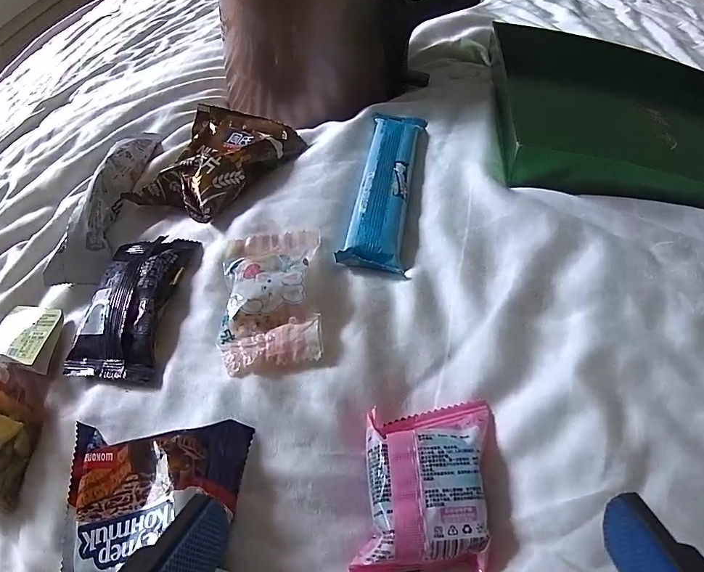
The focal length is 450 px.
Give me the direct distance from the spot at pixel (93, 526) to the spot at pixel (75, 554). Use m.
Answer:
roughly 0.017 meters
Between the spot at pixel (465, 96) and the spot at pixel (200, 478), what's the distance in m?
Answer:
roughly 0.310 meters
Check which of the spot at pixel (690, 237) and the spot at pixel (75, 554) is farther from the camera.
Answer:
the spot at pixel (690, 237)
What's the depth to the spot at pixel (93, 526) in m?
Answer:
roughly 0.137 meters
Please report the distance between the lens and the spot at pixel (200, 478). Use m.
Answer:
roughly 0.151 meters
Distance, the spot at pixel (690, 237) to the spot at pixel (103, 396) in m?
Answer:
roughly 0.336 meters
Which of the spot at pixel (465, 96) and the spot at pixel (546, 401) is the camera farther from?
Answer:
the spot at pixel (465, 96)
